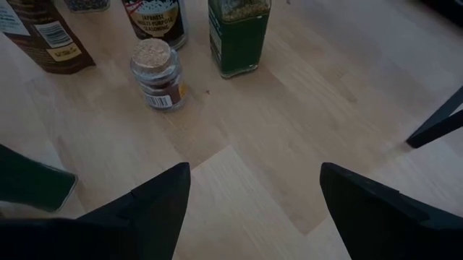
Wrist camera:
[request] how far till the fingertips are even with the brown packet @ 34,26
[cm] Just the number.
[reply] 11.6
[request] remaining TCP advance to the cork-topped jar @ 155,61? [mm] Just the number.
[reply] 94
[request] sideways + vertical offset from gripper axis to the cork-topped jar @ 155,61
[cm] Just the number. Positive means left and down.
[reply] +7.3, -4.3
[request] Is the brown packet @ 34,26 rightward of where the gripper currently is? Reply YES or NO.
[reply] NO
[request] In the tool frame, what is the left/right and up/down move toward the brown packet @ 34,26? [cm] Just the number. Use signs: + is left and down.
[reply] +17.8, -7.0
